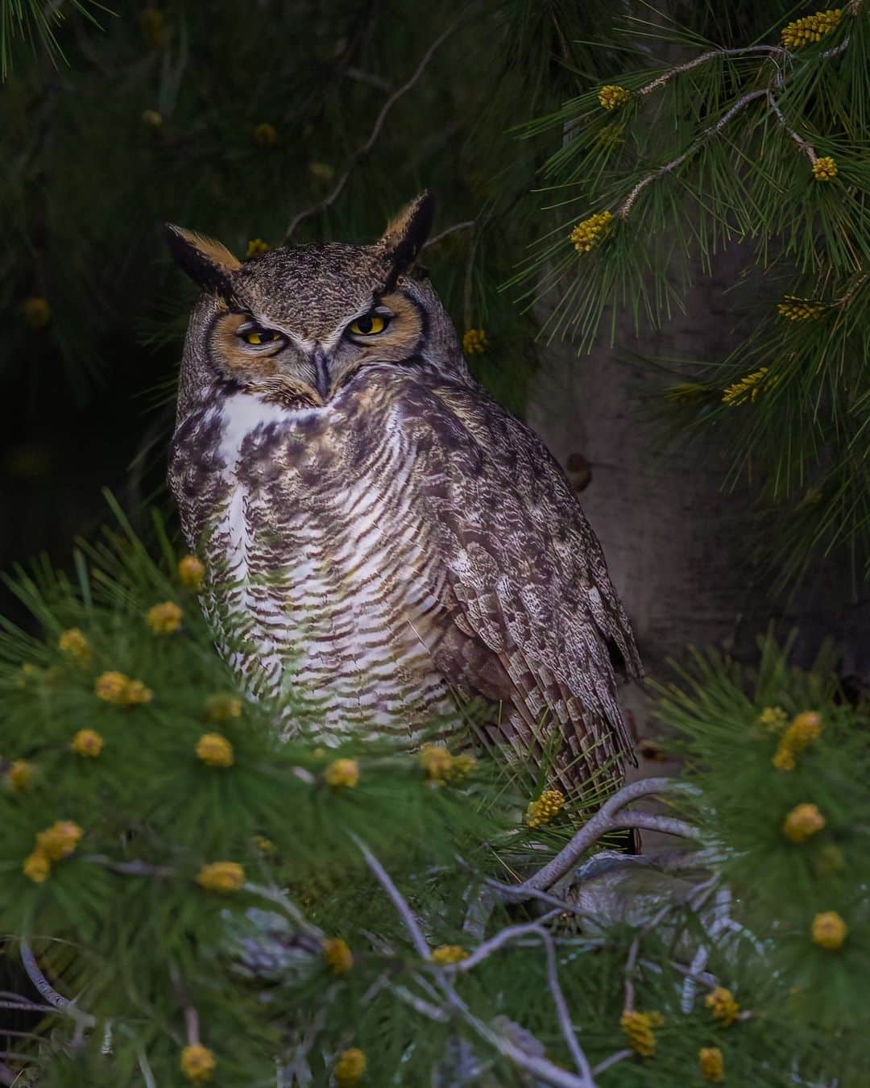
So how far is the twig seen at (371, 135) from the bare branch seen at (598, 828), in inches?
Around 33.2 in.
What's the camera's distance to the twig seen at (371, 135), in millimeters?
Somewhere near 1794 mm.
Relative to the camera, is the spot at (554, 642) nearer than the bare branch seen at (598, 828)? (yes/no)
no
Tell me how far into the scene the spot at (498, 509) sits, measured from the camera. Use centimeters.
157.6 cm, roughly.
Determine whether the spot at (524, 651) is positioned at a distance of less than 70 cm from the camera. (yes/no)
no
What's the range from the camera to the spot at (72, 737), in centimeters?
Maybe 102.6 cm.
